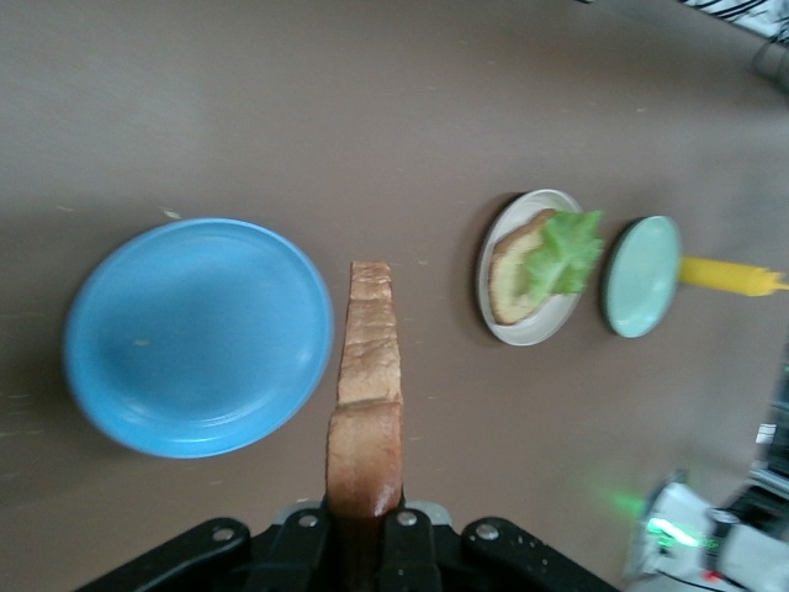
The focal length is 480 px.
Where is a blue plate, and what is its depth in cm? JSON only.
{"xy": [199, 344], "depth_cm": 39.2}
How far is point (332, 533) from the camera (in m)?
0.12
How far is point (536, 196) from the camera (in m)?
0.58
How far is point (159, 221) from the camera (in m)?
0.36
